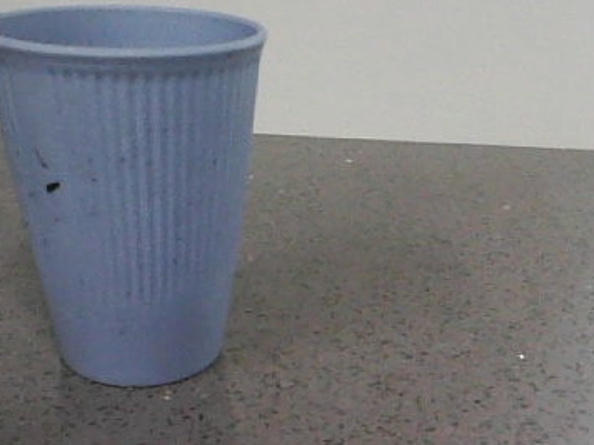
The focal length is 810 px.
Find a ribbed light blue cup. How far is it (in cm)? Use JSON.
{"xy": [124, 100], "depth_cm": 20.9}
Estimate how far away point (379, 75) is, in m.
0.523
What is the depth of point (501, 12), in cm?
50.4
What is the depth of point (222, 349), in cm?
29.2
